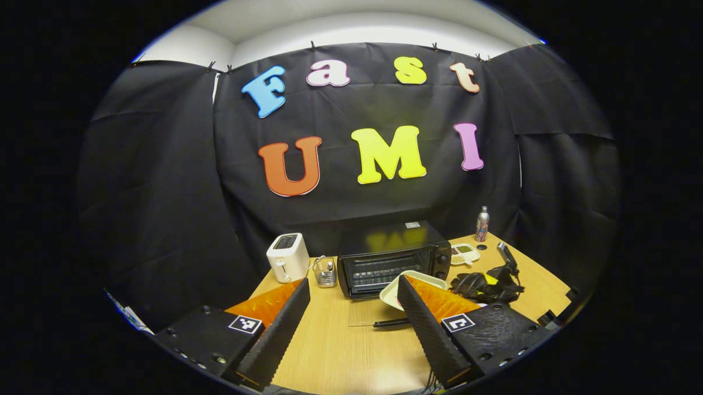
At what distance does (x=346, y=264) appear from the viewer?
0.458 metres

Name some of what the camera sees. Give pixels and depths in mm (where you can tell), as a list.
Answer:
- white toaster (287, 257): 554 mm
- black electric oven (391, 259)
- bottle (482, 224): 624 mm
- wooden table (346, 348)

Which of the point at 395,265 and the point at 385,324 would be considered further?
the point at 395,265

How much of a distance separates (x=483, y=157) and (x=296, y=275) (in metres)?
1.066

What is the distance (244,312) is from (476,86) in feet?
4.230

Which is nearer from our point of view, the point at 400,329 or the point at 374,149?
the point at 400,329

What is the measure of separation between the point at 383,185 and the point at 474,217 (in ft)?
1.797

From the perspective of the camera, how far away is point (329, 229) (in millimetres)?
813

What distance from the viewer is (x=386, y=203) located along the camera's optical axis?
2.637 feet

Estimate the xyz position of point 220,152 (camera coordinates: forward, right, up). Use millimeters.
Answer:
(706, -632, 254)

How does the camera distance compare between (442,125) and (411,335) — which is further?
(442,125)

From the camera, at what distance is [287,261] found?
556 mm

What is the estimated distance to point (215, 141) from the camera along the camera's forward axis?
69.7cm

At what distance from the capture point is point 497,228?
2.638 feet

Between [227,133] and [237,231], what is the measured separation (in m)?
0.549

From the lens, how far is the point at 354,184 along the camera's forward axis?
795mm

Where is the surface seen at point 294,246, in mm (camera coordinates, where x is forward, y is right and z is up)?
(601, -198, -192)

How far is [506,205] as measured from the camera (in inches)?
30.44
